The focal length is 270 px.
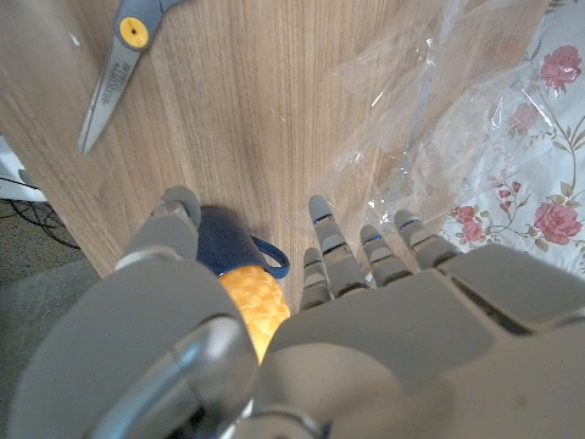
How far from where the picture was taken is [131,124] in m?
0.242

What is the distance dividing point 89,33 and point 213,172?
0.446 feet

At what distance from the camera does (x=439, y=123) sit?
42.4 centimetres

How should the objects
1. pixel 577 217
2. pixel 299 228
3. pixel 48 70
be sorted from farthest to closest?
pixel 577 217
pixel 299 228
pixel 48 70

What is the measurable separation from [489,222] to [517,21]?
416 mm

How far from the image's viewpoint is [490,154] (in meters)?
0.606

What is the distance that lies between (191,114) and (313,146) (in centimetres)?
15.3

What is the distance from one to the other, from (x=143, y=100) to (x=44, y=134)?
0.235 ft

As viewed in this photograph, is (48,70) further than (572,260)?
No

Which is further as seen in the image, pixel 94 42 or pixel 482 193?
pixel 482 193

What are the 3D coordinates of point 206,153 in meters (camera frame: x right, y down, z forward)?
(-0.087, -0.062, 0.289)

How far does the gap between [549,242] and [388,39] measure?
0.559 meters

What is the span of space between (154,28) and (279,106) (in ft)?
0.420

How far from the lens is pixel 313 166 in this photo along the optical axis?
1.224 ft

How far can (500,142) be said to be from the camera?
1.904 feet

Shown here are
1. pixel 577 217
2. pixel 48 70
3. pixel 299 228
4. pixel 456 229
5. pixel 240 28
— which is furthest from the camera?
pixel 456 229

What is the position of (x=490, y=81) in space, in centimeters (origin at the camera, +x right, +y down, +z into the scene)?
(34.1, -21.8, 44.7)

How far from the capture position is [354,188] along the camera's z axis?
448mm

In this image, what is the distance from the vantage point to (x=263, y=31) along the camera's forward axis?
9.92 inches

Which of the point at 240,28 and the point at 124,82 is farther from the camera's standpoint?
the point at 240,28

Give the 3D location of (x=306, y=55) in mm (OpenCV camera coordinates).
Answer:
(16, -155, 283)

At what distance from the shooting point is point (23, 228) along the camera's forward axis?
3.389 ft

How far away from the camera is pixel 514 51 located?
0.457 meters
